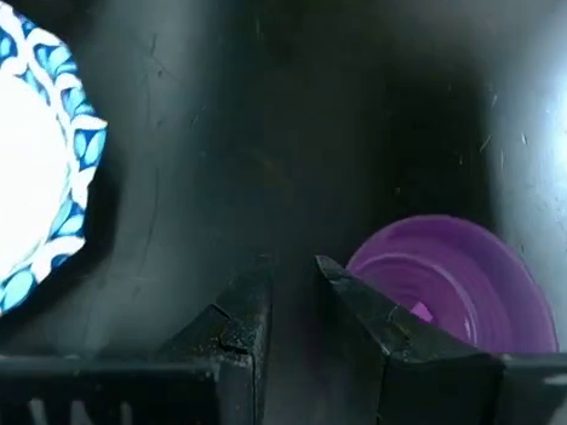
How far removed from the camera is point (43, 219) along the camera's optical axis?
19.6cm

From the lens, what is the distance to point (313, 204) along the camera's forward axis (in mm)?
242

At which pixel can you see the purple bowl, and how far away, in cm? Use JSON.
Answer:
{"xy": [446, 279], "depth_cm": 24.7}

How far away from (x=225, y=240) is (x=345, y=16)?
7.33 inches

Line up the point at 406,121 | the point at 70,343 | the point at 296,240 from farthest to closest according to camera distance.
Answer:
the point at 406,121
the point at 296,240
the point at 70,343

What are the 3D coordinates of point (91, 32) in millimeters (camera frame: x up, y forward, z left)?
(113, 239, 120)

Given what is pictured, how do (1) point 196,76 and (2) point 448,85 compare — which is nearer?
(1) point 196,76

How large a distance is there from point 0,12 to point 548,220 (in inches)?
13.83

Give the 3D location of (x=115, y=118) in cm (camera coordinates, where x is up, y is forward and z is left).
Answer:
(5.6, 22.8, 9.9)

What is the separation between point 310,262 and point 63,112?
0.154 meters

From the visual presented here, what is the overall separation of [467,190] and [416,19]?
0.445ft

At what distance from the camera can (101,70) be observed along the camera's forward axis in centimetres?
23.4

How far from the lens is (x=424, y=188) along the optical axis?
262mm

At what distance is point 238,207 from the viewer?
0.230 metres

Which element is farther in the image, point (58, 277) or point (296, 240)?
point (296, 240)

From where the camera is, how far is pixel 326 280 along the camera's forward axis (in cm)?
9.2

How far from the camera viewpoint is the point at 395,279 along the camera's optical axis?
0.237 metres

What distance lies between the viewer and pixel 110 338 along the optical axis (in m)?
0.198
